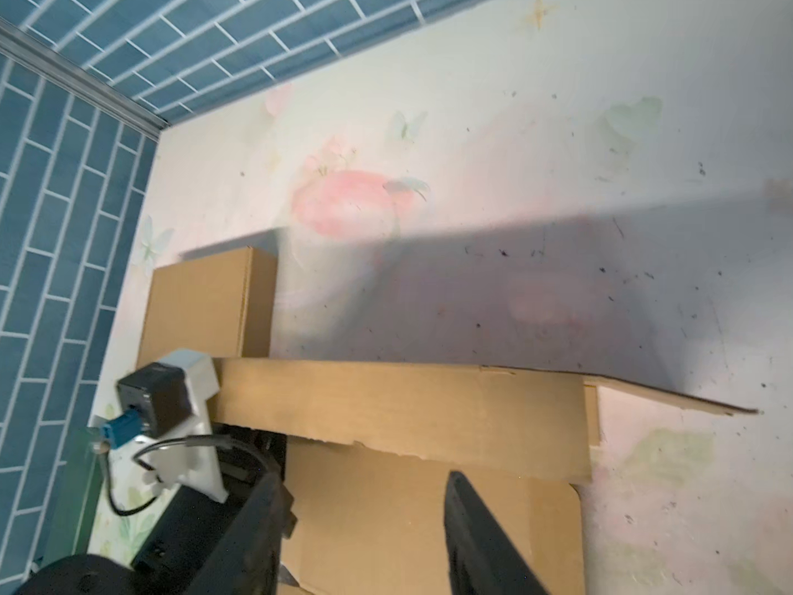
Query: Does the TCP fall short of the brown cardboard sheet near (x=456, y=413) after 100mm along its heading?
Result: Nope.
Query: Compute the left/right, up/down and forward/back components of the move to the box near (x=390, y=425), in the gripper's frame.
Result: 18mm to the right, 59mm down, 76mm forward.
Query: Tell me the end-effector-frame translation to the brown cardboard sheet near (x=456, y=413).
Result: 48mm to the right, 43mm down, 67mm forward.
